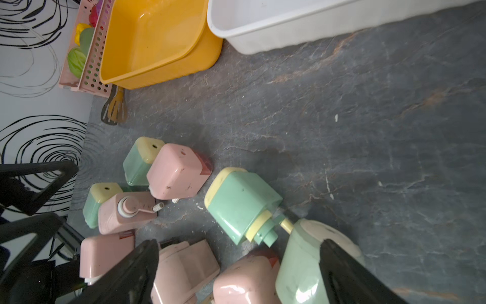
gripper approach distance the mint sharpener @ (244, 205) - 0.068m
lateral move to align with the mint sharpener @ (244, 205) - right: 0.006m
